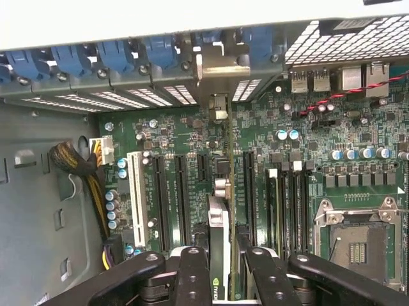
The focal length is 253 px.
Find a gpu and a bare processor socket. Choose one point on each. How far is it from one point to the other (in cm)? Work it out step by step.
Gpu: pixel (219, 223), depth ≈ 13.7 cm
Bare processor socket: pixel (357, 245), depth ≈ 22.5 cm
Difference in the image plane ≈ 13.8 cm
Depth difference = 22.5 - 13.7 = 8.8 cm
Distance = √(difference in the image plane² + depth difference²) = √(13.8² + 8.8²) = 16.4 cm
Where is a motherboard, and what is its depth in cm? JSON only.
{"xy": [318, 153], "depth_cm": 22.2}
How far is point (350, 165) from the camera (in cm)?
22.1
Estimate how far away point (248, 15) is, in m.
0.07
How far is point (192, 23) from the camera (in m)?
0.07
